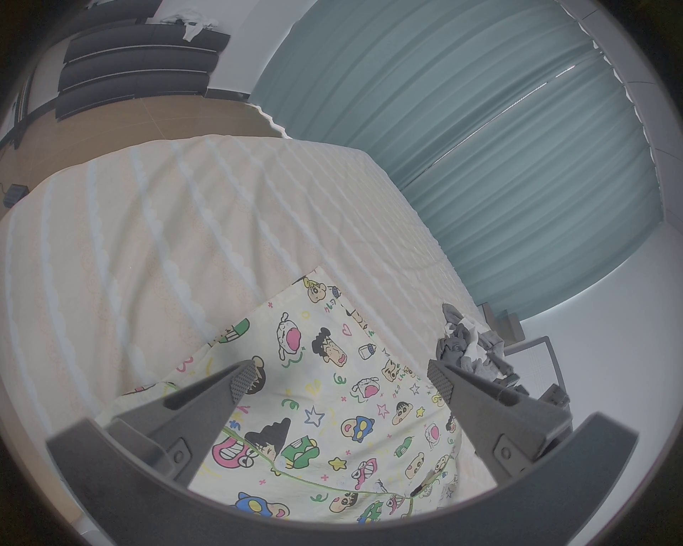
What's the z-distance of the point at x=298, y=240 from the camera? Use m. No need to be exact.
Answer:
0.30
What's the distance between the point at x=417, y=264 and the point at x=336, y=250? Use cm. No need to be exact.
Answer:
39
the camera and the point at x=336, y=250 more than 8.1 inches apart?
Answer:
Yes.
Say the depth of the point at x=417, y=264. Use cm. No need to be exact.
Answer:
63
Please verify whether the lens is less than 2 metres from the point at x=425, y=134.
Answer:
Yes.
